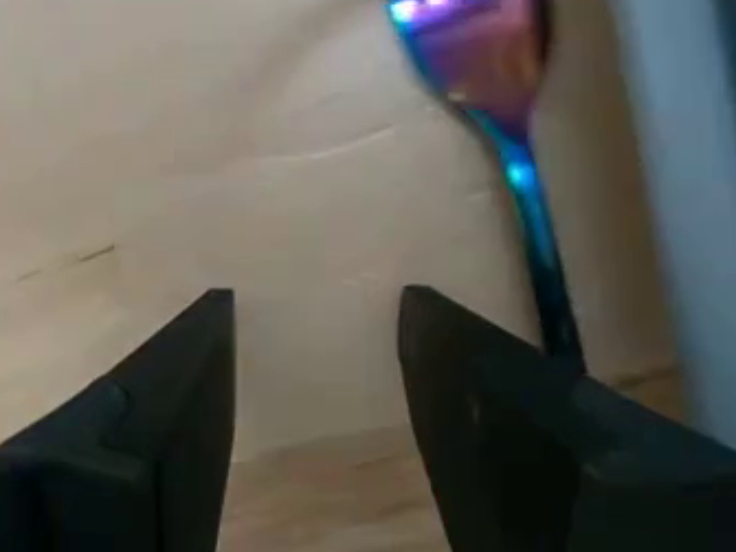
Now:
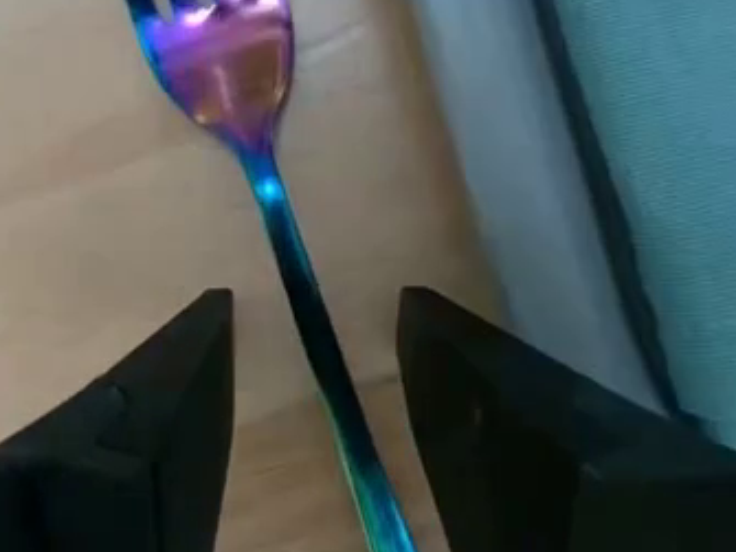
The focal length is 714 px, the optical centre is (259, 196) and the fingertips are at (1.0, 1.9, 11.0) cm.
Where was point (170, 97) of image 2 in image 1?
[422, 75]
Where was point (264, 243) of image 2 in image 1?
[504, 228]
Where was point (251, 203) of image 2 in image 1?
[498, 187]
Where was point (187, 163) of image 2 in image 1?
[432, 143]
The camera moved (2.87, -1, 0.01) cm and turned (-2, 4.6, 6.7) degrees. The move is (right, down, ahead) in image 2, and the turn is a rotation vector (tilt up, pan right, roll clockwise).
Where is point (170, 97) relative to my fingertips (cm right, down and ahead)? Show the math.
Match in image 1: (422, 75)
Lens distortion: small
Without the rotation = (422, 75) rotated by (2, -4.6, -6.7) degrees = (347, 36)
Disparity in x = 347 - 170 = 177 px
Pixels from centre = 347 - 259 = 88 px
Depth = (focal length × move right - pixels from centre × move ahead) / disparity = (714 × 2.87 - 88 × 0.01) / 177 = (2049.18 - 0.88) / 177 = 2048.3 / 177 = 11.6 cm
Right of the camera = (x - centre x) × depth / focal length = (170 - 259) × 11.6 / 714 = -1.4 cm
Down from the camera = (y - centre y) × depth / focal length = (97 - 196) × 11.6 / 714 = -1.6 cm
From the fingertips = (right, down, depth) - fingertips = (-1.4, -1.6, 11.6) - (1.0, 1.9, 11.0) = (-2.4, -3.5, 0.6) cm
Between the fingers? no
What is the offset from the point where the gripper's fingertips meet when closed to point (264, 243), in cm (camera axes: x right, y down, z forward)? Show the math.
Match in image 1: (504, 228)
Lens distortion: small
Without the rotation = (504, 228) rotated by (2, -4.6, -6.7) degrees = (442, 178)
Disparity in x = 442 - 264 = 178 px
Pixels from centre = 442 - 259 = 183 px
Depth = (focal length × move right - pixels from centre × move ahead) / disparity = (714 × 2.87 - 183 × 0.01) / 178 = (2049.18 - 1.83) / 178 = 2047.35 / 178 = 11.5 cm
Right of the camera = (x - centre x) × depth / focal length = (264 - 259) × 11.5 / 714 = 0.1 cm
Down from the camera = (y - centre y) × depth / focal length = (243 - 196) × 11.5 / 714 = 0.8 cm
From the fingertips = (right, down, depth) - fingertips = (0.1, 0.8, 11.5) - (1.0, 1.9, 11.0) = (-0.9, -1.1, 0.5) cm
Between the fingers? maybe
